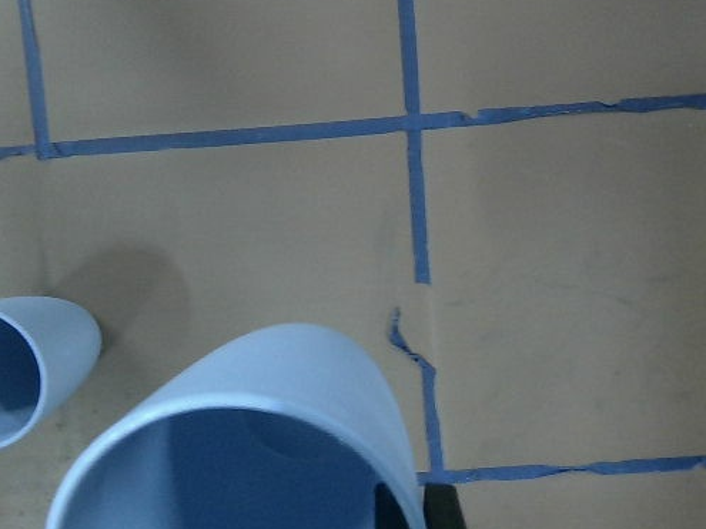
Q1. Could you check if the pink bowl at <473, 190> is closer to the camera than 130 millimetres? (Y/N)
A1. I can't tell, because I don't see any pink bowl.

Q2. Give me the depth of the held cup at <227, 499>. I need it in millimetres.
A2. 200 millimetres

